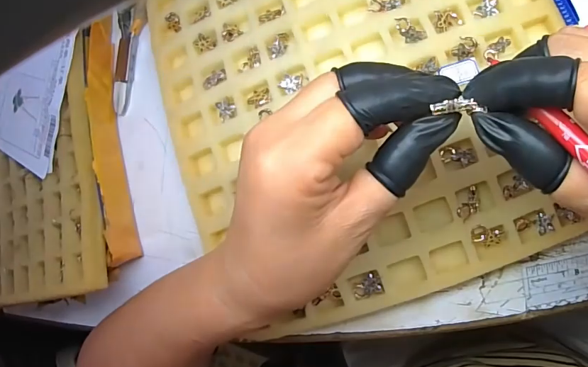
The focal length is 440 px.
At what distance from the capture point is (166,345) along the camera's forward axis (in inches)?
8.79

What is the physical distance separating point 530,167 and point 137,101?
27.9 cm

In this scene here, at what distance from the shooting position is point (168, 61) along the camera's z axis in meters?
0.295

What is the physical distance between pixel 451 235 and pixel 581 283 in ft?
0.291

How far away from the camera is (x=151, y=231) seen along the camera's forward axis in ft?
1.022

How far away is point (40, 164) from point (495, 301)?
1.086 feet

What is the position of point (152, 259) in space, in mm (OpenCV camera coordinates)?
(-106, 56, 307)

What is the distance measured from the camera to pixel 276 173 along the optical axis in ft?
0.492

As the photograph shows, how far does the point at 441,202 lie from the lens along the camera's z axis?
0.233m

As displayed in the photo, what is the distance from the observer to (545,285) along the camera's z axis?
0.221 metres

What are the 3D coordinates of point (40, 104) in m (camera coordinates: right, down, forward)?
(-0.206, -0.055, 0.300)

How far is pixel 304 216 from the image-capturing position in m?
0.156

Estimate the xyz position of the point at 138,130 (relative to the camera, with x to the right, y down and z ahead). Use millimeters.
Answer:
(-120, -37, 317)

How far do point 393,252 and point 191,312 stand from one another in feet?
0.379

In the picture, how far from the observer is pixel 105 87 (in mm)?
313

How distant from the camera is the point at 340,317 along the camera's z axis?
252 millimetres
